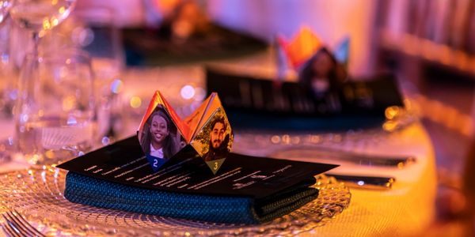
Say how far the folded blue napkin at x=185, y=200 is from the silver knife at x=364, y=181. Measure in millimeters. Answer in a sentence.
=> The folded blue napkin at x=185, y=200 and the silver knife at x=364, y=181 are 245 millimeters apart.
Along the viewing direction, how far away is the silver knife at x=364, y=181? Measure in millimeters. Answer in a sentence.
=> The silver knife at x=364, y=181 lies at roughly 1191 millimeters from the camera.
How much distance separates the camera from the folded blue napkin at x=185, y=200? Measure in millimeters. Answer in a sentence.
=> In camera coordinates, the folded blue napkin at x=185, y=200 has a depth of 1021 millimeters.
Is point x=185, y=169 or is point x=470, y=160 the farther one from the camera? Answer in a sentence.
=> Depth comparison of point x=185, y=169 and point x=470, y=160: the farther is point x=470, y=160.
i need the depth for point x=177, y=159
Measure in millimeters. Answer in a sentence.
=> The estimated depth of point x=177, y=159 from the camera is 1099 millimeters.
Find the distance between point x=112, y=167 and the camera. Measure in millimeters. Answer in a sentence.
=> Point x=112, y=167 sits 1079 millimeters from the camera.
